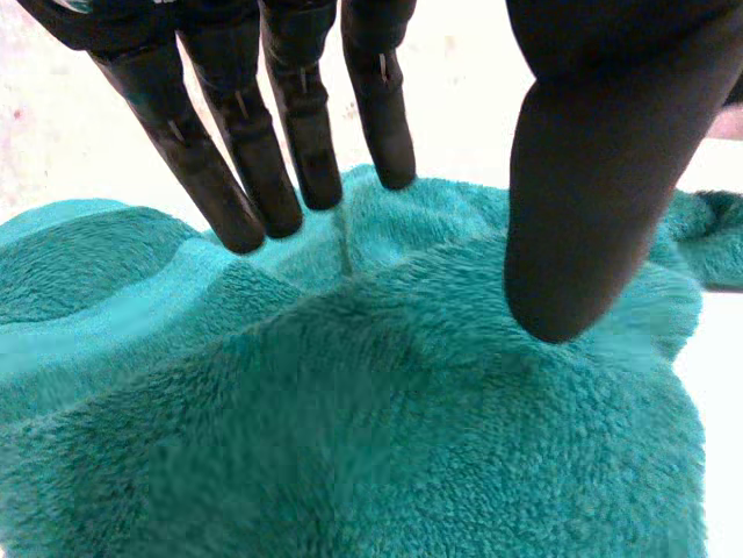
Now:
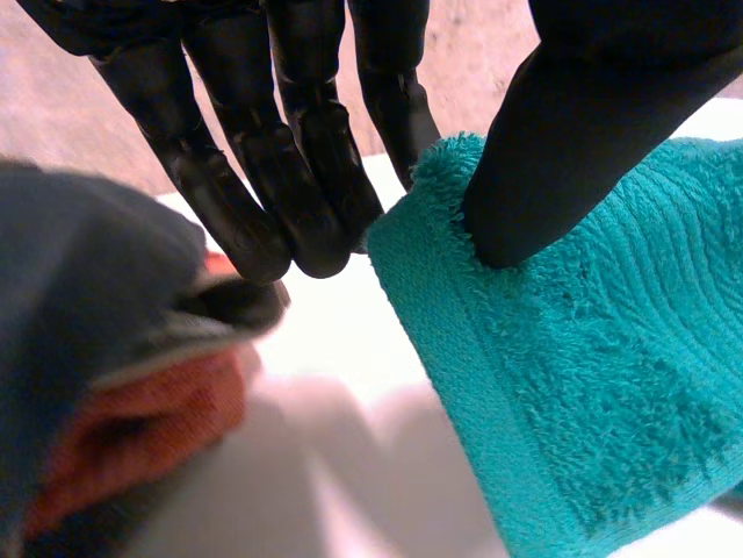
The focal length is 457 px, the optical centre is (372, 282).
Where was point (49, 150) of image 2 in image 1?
out of view
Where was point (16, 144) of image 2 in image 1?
out of view
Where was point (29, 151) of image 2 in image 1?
out of view
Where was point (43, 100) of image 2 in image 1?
out of view
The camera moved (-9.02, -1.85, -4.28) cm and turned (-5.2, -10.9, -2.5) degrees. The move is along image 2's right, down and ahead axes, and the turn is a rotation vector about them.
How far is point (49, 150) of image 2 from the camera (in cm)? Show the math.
Same point in image 1: out of view, so can't triangulate
Estimated depth ≈ 55.2 cm
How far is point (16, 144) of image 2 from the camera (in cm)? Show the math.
Same point in image 1: out of view, so can't triangulate
Estimated depth ≈ 53.8 cm
